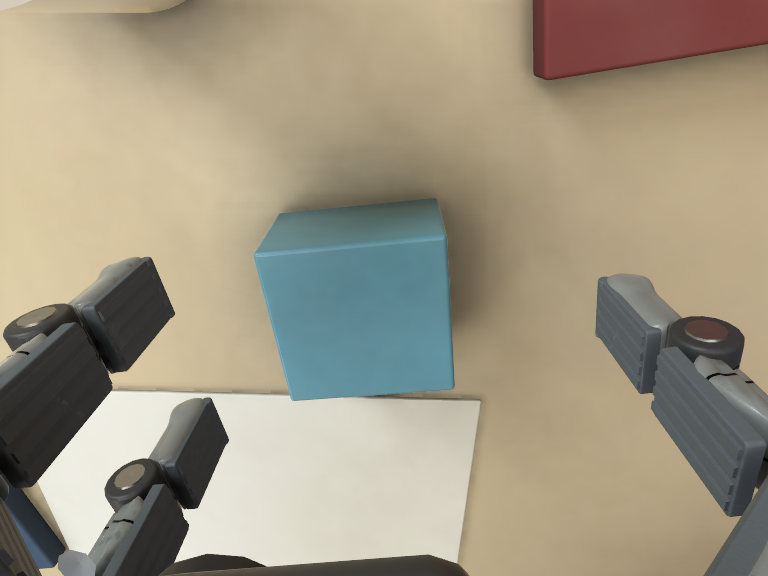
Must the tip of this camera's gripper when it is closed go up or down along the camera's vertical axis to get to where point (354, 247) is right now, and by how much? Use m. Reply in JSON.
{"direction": "up", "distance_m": 0.030}

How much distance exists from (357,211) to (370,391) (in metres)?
0.086

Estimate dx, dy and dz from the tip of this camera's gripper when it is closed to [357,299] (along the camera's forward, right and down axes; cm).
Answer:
(5.3, -1.3, -0.9)

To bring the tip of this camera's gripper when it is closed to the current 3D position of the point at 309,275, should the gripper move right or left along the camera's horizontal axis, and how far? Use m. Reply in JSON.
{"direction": "left", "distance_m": 0.032}

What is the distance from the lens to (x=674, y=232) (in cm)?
24.2

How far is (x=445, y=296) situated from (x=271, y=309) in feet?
0.247

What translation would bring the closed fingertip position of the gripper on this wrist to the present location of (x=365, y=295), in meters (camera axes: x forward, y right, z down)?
(0.052, -0.009, -0.011)

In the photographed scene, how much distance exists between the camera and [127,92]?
21.6 cm

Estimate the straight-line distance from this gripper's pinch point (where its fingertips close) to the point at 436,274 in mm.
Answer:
54

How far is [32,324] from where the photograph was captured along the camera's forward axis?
11.0 centimetres

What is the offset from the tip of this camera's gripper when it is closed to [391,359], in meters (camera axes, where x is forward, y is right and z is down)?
(0.068, 0.002, 0.019)

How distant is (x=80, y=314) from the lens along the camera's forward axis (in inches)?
4.64

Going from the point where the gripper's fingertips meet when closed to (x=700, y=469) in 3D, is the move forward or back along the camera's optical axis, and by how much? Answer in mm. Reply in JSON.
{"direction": "back", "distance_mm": 54}

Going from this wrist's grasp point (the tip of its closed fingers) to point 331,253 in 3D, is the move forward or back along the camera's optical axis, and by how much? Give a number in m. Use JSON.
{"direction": "forward", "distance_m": 0.043}

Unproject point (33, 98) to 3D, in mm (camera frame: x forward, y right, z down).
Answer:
(218, -158, -86)

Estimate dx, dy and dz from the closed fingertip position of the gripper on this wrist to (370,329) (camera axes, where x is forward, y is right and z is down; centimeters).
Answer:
(6.0, -0.7, 0.4)

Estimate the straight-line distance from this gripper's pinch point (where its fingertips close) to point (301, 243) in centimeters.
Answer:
6.8

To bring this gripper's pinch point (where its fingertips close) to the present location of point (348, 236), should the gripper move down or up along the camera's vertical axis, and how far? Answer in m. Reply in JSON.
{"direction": "up", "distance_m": 0.035}

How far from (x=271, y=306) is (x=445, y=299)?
0.075 meters

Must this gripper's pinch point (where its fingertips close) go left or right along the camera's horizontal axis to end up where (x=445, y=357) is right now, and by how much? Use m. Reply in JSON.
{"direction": "right", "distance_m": 0.027}
